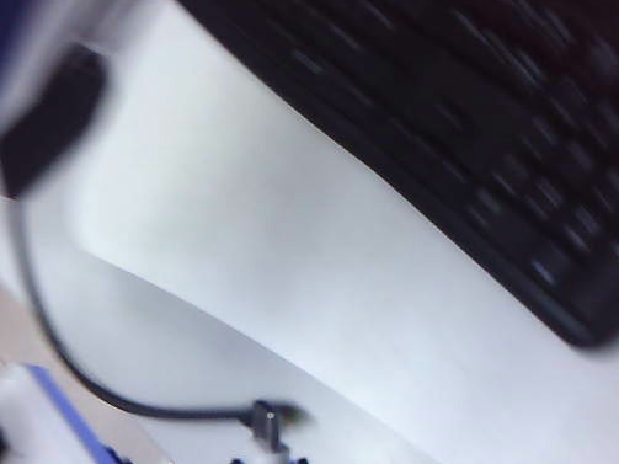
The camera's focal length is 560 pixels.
How much farther than the spot at [352, 164] is the spot at [186, 156] from the camera? Answer: 73 mm more distance.
depth of the spot at [195, 228] Answer: Its depth is about 382 mm.
Can you tell how far the spot at [379, 459] is from the camera? Answer: Depth: 296 mm.
